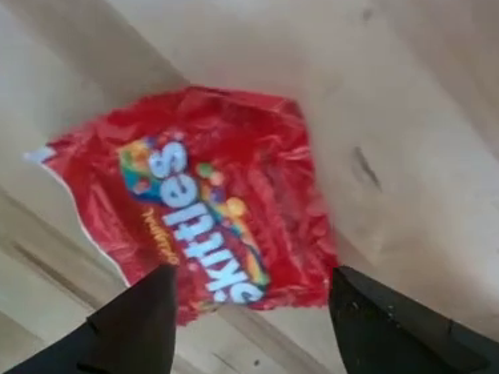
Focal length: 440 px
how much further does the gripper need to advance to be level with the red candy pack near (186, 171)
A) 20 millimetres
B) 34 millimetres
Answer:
A) 20 millimetres
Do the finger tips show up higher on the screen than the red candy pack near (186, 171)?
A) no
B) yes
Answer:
A) no
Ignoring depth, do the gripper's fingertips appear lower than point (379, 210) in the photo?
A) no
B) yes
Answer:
B) yes
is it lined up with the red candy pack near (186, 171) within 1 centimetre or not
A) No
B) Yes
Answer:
A) No
